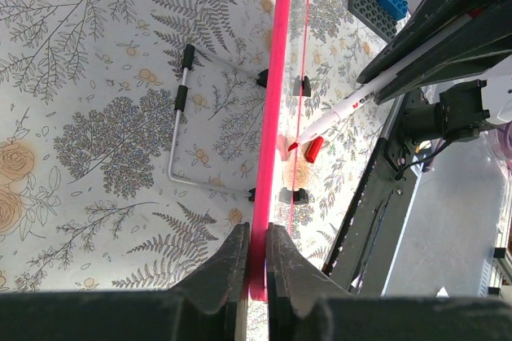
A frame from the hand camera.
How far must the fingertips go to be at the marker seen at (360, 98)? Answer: 10.4 centimetres away.
